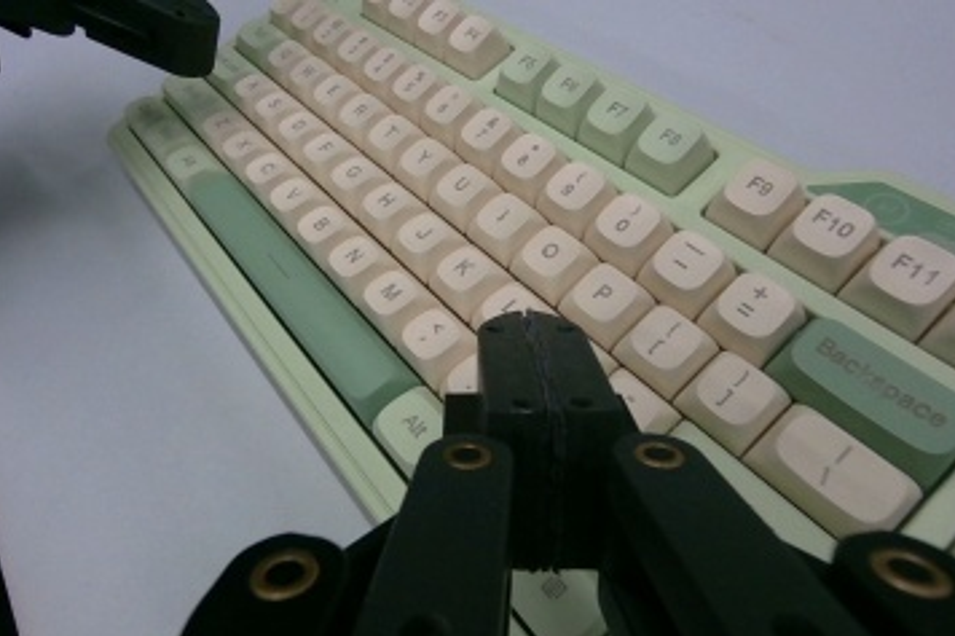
<question>Would you mind estimating how wide the green spacebar located at <368, 377> is, in mm? A rough figure will do.</question>
<answer>17 mm</answer>
<question>Depth estimate for the keyboard, please. (in mm) A rough figure will do.</question>
<answer>184 mm</answer>
<question>how far away is the green spacebar located at <368, 377> from the keyboard located at <409, 181>
(in mm) A rough figure will do.</question>
<answer>69 mm</answer>
<question>Camera distance of the green spacebar located at <368, 377>, in mm? A rough figure will do.</question>
<answer>149 mm</answer>
